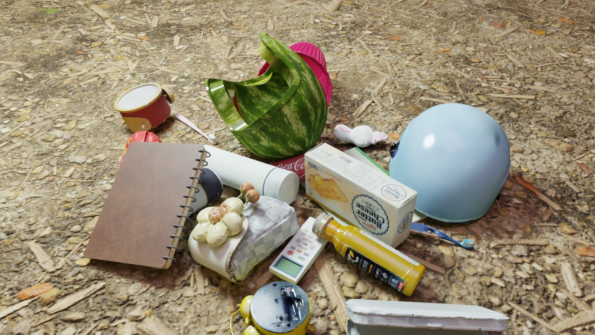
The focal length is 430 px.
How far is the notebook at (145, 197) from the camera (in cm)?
73.5
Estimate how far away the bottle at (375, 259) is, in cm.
68.6
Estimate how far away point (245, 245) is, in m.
0.641
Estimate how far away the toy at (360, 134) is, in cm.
99.4
